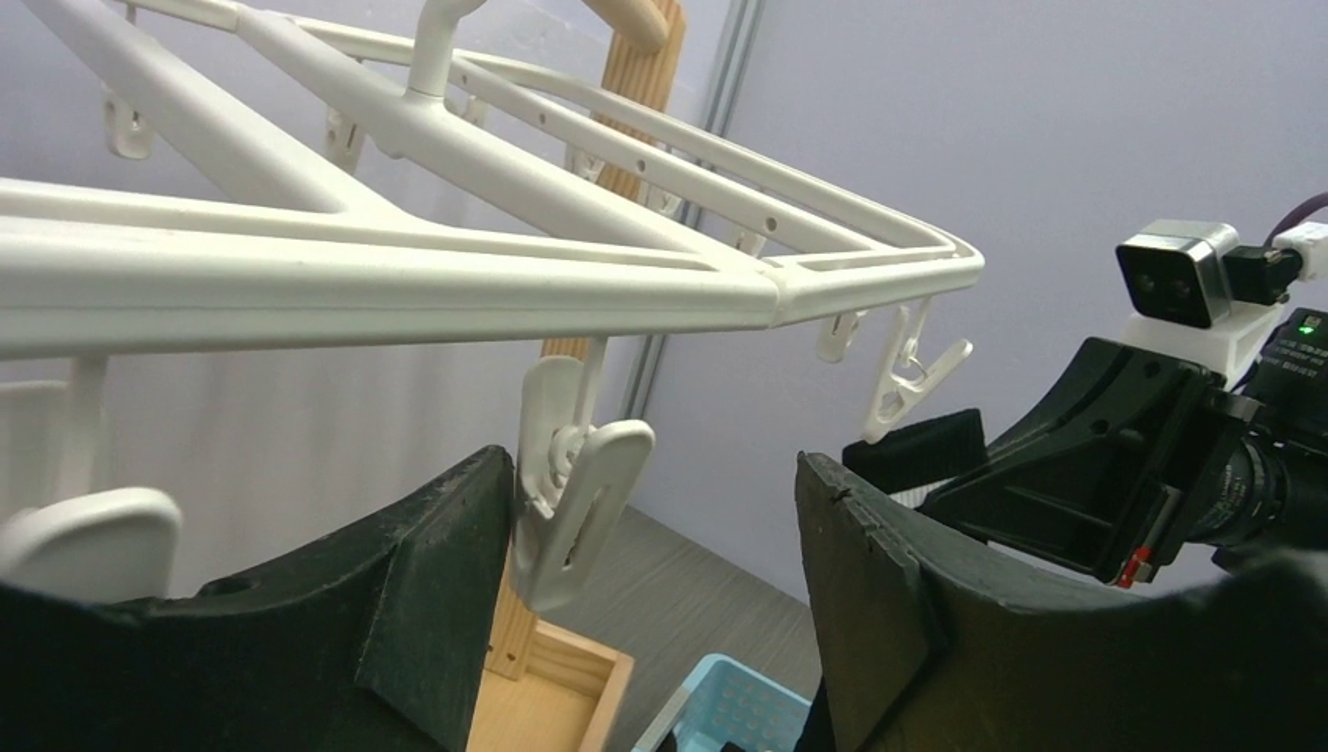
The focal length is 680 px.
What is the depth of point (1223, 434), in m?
0.27
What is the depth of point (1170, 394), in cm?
27.9
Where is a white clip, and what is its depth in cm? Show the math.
Position in the image: (578, 461)
Edge pixels: (518, 471), (635, 480)
Size in pixels = √((635 − 518)² + (480 − 471)²) = 117 px
Physical size ≈ 2.3 cm
Distance = focal length × physical size / size in pixels = 680 × 2.3 / 117 = 13.4 cm
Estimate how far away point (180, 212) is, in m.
0.07
